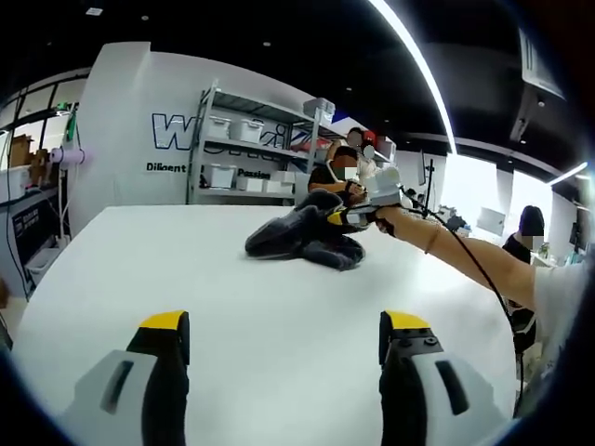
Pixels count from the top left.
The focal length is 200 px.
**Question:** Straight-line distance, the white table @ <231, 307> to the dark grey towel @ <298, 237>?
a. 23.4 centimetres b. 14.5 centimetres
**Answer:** a

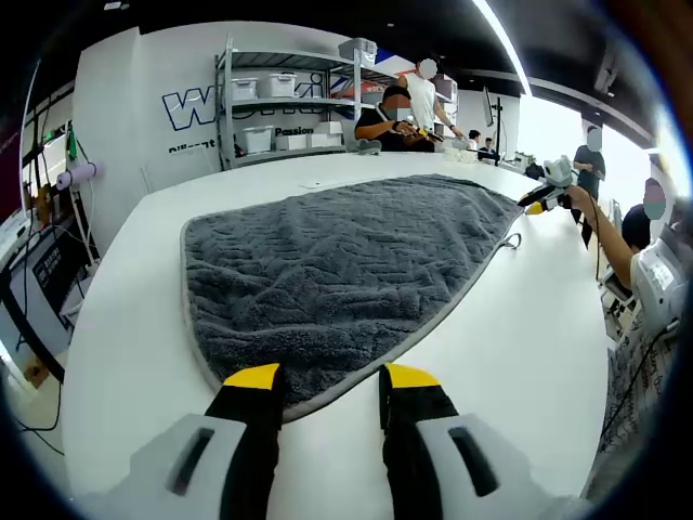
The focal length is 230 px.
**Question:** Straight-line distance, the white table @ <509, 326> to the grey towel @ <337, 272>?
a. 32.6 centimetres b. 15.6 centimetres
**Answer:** b

